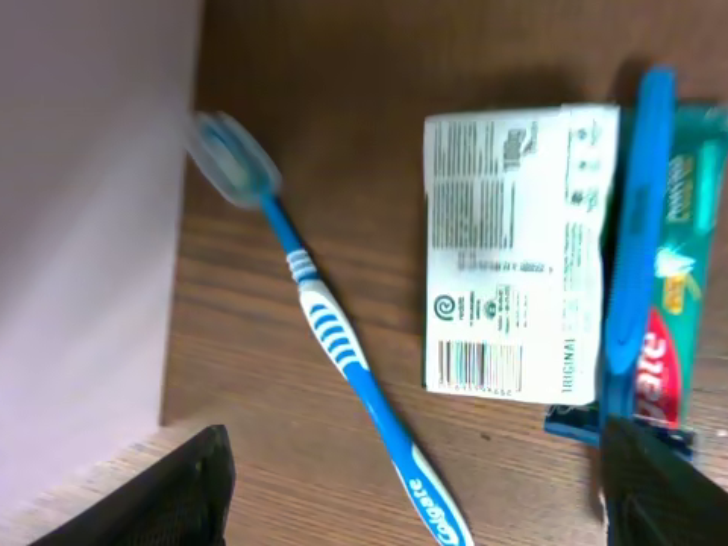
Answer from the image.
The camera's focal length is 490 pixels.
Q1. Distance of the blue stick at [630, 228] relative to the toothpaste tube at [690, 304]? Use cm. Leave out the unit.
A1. 3.0

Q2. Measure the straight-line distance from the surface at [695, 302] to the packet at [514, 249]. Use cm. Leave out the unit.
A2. 5.6

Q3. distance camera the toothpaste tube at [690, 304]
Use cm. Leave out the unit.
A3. 13.8

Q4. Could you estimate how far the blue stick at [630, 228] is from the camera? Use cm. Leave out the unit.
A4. 13.4

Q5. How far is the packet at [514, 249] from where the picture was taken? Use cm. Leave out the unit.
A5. 14.0

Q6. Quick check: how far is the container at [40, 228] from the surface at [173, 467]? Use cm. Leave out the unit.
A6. 10.6

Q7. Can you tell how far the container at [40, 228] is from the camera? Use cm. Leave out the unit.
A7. 14.9

